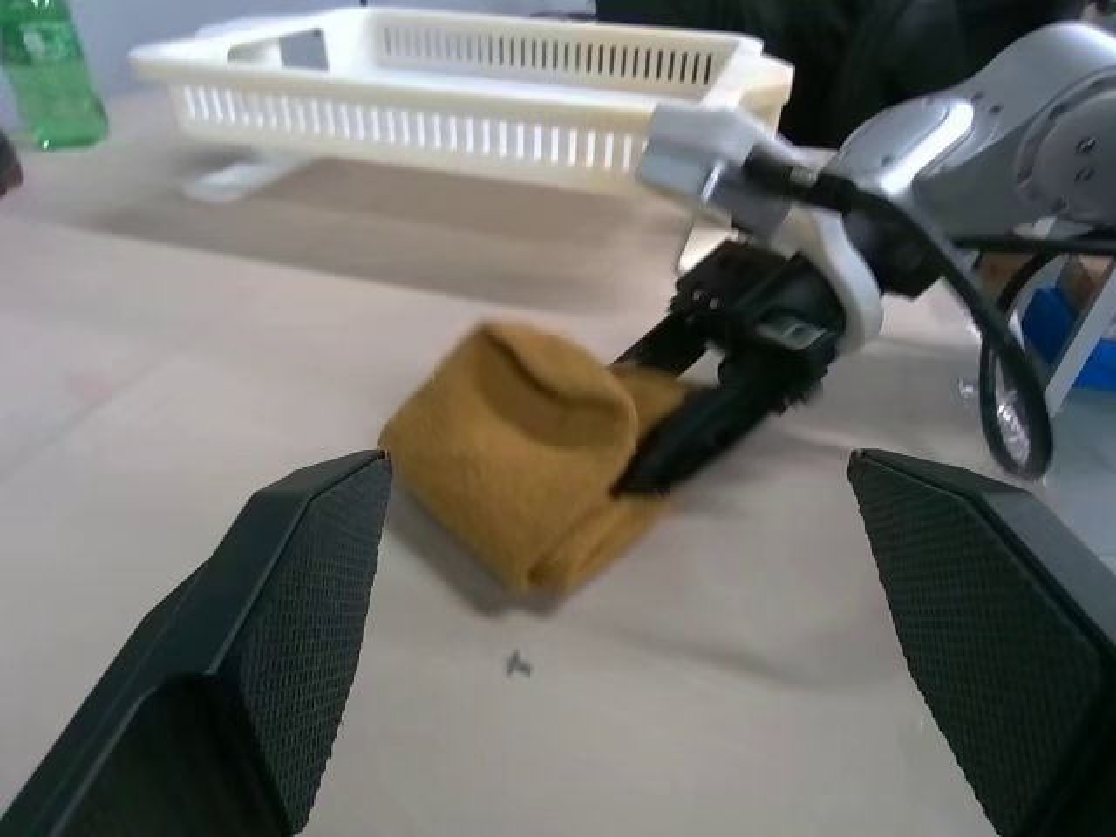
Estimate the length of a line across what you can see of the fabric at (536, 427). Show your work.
Real size ≈ 8.8 cm
Edges: (456, 349), (642, 531)
Size in the image = sqrt((642 - 456)^2 + (531 - 349)^2) = 260 px
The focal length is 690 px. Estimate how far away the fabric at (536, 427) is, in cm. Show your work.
Depth = focal length * real size / size in the image = 690 * 8.8 / 260 = 23.4 cm
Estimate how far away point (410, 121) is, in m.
0.354
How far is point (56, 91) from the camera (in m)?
0.530
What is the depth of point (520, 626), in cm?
20.2
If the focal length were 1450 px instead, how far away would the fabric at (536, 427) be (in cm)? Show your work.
Depth = focal length * real size / size in the image = 1450 * 8.8 / 260 = 49.1 cm
